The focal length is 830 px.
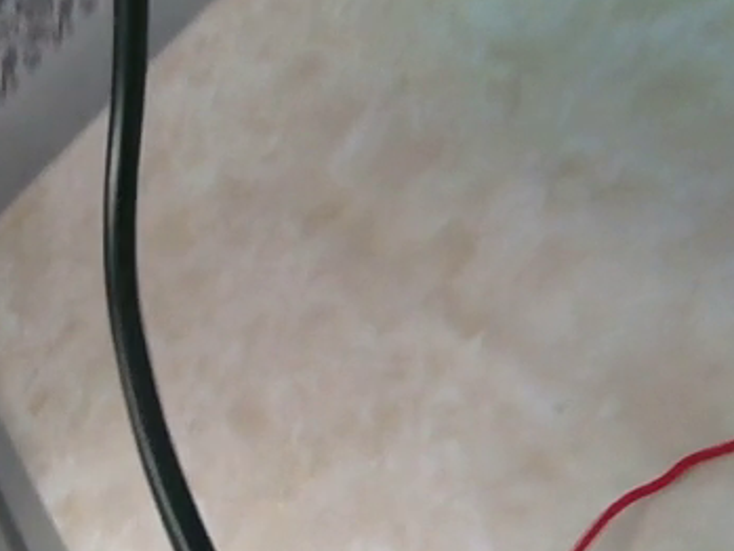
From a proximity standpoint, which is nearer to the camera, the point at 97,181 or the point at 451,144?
the point at 451,144

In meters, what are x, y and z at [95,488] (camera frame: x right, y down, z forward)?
(-0.123, 0.097, 0.360)

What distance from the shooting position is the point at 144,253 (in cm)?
45.7

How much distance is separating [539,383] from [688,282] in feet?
0.196

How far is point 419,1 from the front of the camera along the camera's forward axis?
18.85 inches

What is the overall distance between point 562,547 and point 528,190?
154 millimetres

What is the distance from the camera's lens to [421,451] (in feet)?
0.970

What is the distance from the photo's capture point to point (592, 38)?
0.391 m

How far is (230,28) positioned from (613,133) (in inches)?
12.54

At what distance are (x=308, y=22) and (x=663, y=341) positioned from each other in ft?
1.091

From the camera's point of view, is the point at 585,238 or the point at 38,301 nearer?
the point at 585,238

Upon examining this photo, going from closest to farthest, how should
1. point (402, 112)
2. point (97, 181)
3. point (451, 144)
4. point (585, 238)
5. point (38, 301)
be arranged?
point (585, 238) < point (451, 144) < point (402, 112) < point (38, 301) < point (97, 181)

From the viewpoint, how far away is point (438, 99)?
0.417 m

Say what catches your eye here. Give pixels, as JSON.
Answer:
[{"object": "loose red cable", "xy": [705, 457]}]

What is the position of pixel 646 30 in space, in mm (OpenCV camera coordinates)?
(119, -104, 377)

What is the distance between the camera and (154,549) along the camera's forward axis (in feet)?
1.057

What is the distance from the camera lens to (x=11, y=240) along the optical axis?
0.545 meters

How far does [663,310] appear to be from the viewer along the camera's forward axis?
0.288 meters
